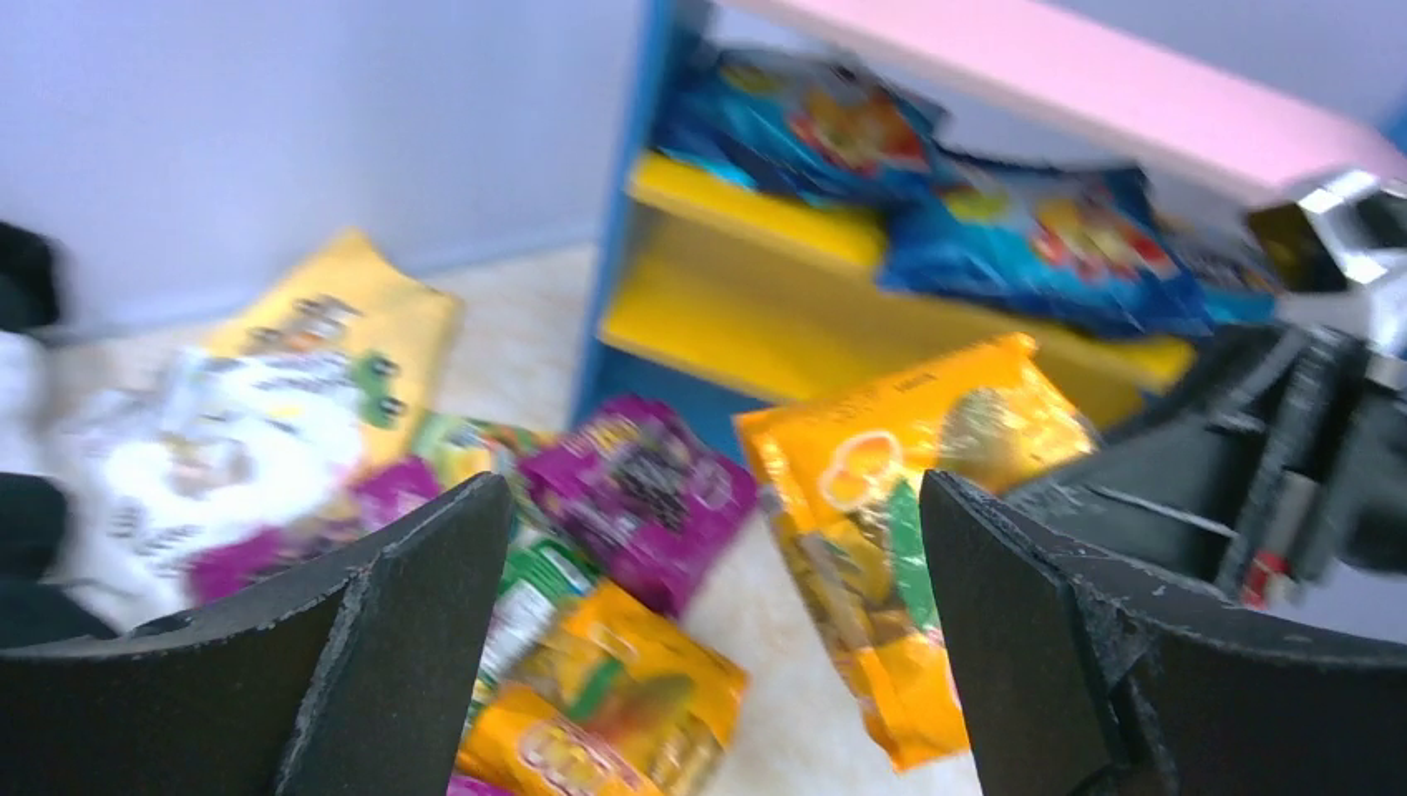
Given a 8 centimeters finger opening, is the purple bag near column 652, row 498 narrow enough?
(A) No
(B) Yes
Answer: A
To put the orange candy bag near column 969, row 415 where the purple bag near column 652, row 498 is, should it go right or left in the photo?
(A) left
(B) right
Answer: A
To be at the orange candy bag near column 969, row 415, must the purple bag near column 652, row 498 go farther from the camera or closer to it?
(A) farther
(B) closer
Answer: B
